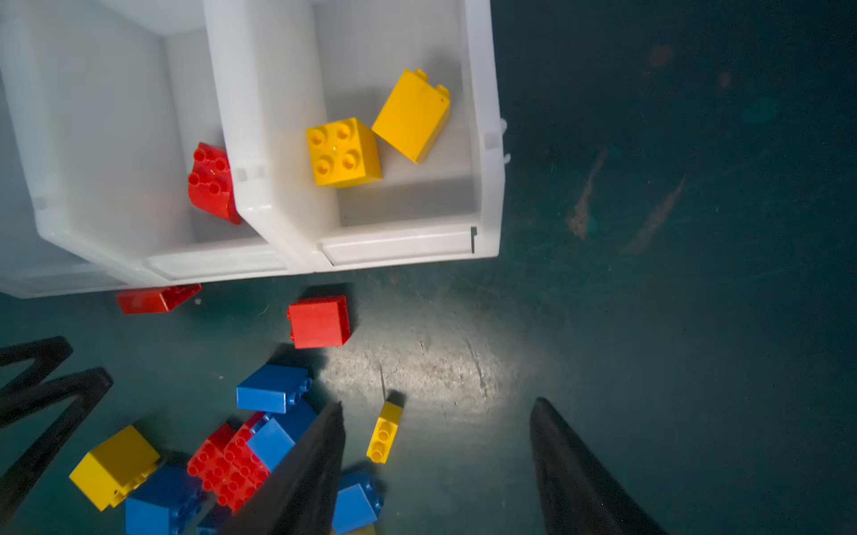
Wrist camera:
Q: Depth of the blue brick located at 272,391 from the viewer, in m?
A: About 0.214 m.
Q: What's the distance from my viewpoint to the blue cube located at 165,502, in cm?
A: About 24.1 cm.
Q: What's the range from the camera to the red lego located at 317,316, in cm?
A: About 22.0 cm.
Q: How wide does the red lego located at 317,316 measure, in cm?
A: About 4.2 cm.
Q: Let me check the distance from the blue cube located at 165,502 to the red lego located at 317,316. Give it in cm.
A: About 19.5 cm.
